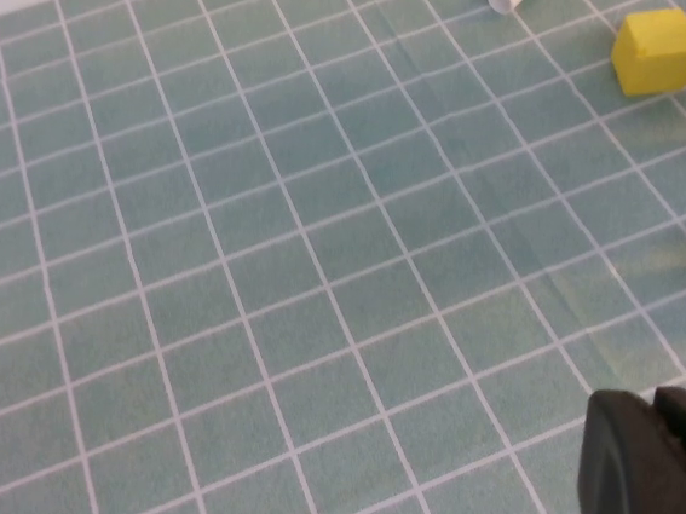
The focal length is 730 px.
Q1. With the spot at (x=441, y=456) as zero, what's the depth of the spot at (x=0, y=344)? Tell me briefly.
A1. by 55 millimetres

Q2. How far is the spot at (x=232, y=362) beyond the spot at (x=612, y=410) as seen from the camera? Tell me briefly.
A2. Roughly 279 millimetres.

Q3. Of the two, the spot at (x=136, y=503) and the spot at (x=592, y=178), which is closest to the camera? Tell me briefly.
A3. The spot at (x=136, y=503), it seems.

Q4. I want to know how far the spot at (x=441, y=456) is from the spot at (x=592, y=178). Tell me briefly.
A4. About 184 millimetres.

